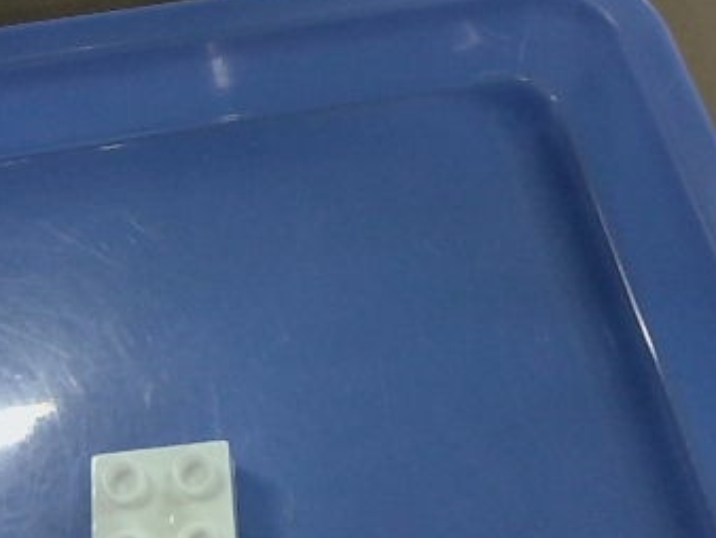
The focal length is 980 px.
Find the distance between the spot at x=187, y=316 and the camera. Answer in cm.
~26.0 centimetres
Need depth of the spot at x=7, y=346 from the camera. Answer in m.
~0.254 metres
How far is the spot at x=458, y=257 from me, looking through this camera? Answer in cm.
~27.0 centimetres
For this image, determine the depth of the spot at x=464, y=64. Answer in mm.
~292 millimetres
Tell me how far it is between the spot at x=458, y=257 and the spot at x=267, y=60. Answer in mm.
~77 millimetres
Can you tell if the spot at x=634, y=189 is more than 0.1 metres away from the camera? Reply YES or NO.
YES
